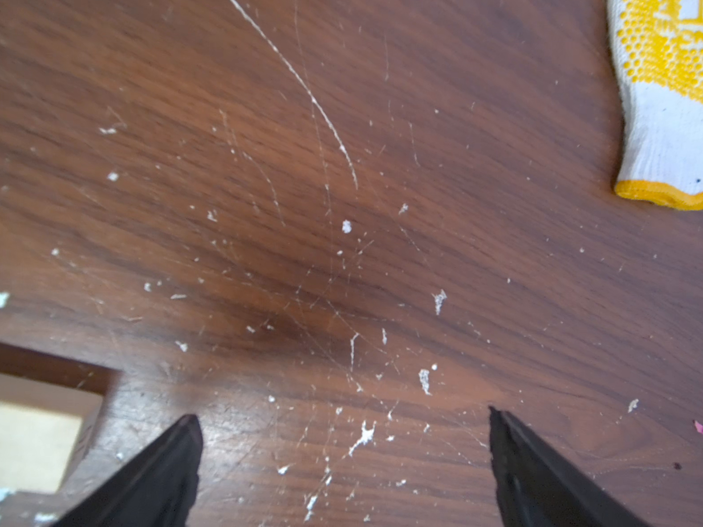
Side of the knit glove with respect to the end effector: left or right? -> Right!
According to the camera on the gripper, do we move up or down to point at the knit glove? -> Go up.
Along the approach direction, how far is the knit glove past the fingertips? Answer in cm. -> The knit glove is 14 centimeters ahead.
